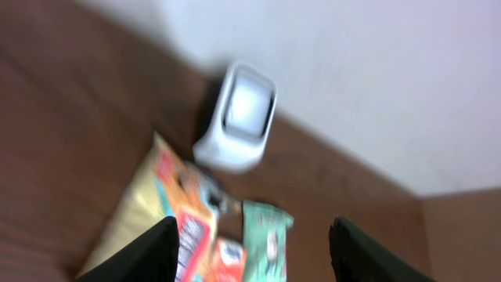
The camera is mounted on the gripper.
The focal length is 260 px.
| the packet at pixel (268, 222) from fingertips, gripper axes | Right by 24 mm; down by 196 mm; forward by 210 mm. |
